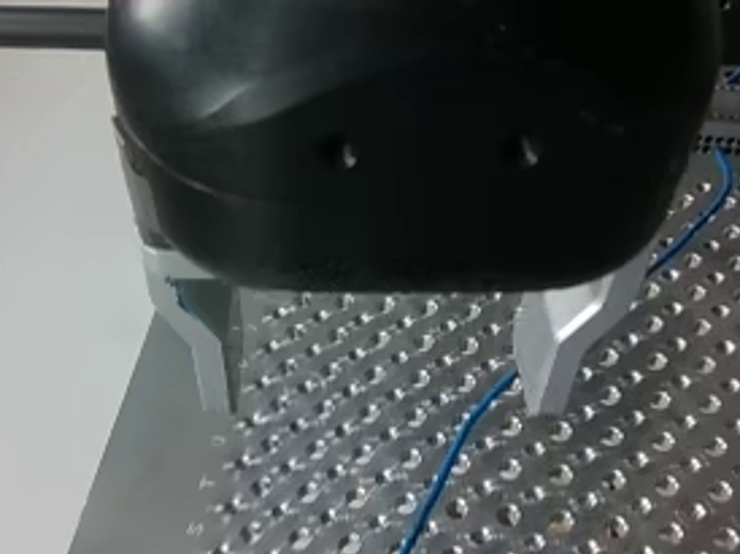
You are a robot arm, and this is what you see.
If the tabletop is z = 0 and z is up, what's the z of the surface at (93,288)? 0.0 cm.
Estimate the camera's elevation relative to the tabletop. 30.7 cm.
